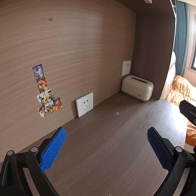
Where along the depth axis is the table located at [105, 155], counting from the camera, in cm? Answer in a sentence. In camera coordinates, the table located at [105, 155] has a depth of 27.1 centimeters.
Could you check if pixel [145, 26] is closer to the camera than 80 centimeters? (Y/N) Y
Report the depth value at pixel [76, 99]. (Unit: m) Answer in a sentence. The camera is separated from pixel [76, 99] by 0.373 meters.
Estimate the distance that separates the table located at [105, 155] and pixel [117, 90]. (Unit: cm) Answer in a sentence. The real-world distance between the table located at [105, 155] and pixel [117, 90] is approximately 39.1 centimeters.
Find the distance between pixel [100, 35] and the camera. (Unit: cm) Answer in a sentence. Pixel [100, 35] sits 32.6 centimeters from the camera.
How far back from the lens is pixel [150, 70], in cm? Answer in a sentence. Pixel [150, 70] appears at a camera distance of 50.7 centimeters.
